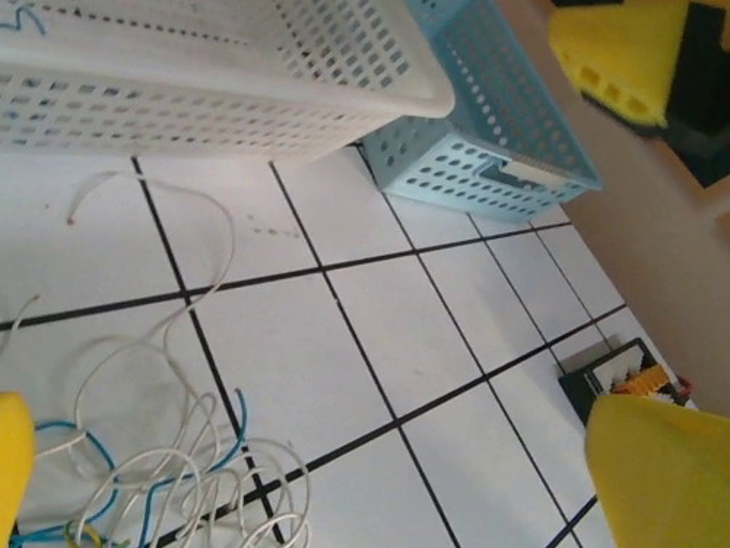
**Which side should I shove the white basket @ (x=219, y=18) from, left or right, so it slides out of the frame across the closer side edge?**
right

**Is a leftward sweep from the image centre the one that risks meeting the blue basket @ (x=504, y=158)?**
no

